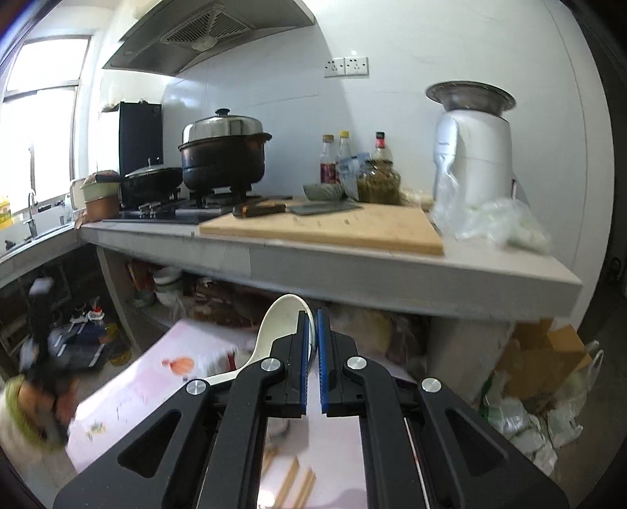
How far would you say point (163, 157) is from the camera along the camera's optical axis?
1.161m

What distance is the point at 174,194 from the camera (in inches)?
37.02

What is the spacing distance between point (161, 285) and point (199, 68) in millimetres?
1134

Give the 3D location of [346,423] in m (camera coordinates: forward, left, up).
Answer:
(0.367, -0.066, -0.305)

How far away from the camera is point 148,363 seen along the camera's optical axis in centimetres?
47.5

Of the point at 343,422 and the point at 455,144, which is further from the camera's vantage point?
the point at 455,144

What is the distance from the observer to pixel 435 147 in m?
0.517

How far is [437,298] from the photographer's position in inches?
12.47

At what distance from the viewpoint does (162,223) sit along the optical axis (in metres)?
0.562

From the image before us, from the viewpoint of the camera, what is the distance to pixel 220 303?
2.572 feet

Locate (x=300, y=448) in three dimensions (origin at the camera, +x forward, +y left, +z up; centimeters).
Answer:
(31.9, 1.7, -32.7)

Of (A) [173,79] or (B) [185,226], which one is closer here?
(B) [185,226]

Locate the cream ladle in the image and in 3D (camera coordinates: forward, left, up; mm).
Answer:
[282,325], at (146, 17, -42)

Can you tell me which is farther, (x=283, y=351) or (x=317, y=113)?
(x=317, y=113)

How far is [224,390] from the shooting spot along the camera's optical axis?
7.1 centimetres

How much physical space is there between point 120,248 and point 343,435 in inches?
31.93

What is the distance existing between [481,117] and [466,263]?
0.429 metres

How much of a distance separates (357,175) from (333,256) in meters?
0.407
